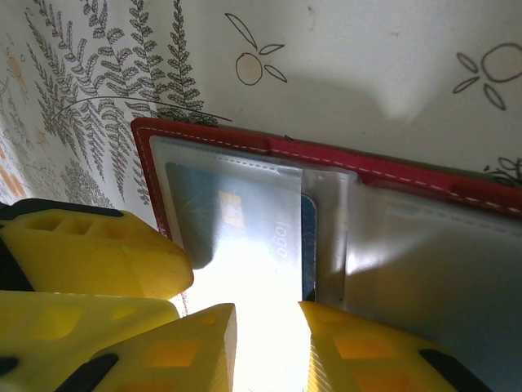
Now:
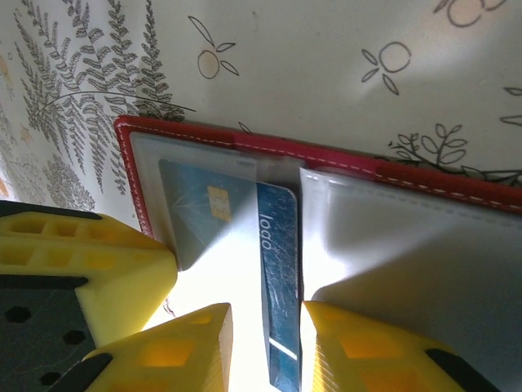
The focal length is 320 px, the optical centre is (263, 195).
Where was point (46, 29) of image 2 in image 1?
[60, 30]
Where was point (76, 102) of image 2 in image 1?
[94, 107]
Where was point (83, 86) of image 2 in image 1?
[102, 91]
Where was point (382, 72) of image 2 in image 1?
[484, 81]
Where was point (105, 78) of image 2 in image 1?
[126, 83]
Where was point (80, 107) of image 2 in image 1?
[98, 112]
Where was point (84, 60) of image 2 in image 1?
[102, 62]
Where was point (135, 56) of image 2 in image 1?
[161, 59]
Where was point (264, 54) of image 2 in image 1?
[321, 58]
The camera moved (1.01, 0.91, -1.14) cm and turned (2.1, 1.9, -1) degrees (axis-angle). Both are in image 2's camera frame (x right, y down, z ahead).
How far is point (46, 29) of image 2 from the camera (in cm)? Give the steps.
Same point in image 1: (60, 30)
Lens distortion: small
Without the rotation = (60, 30) rotated by (-2.1, -1.9, 1) degrees = (52, 38)
Disparity in y = 38 - 29 = 9 px, too small to triangulate
Depth ~ 14.2 cm
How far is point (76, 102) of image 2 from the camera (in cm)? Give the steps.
Same point in image 1: (94, 107)
Lens distortion: small
Without the rotation = (94, 107) rotated by (-2.1, -1.9, 1) degrees = (83, 115)
Disparity in y = 115 - 102 = 13 px
Pixels from centre = 115 - 195 = -80 px
Depth = (focal length * move down - pixels from centre * move ahead) / disparity = (320 * 0.91 - (-80) * (-1.14)) / 13 = (291.2 - 91.2) / 13 = 200 / 13 = 15.4 cm
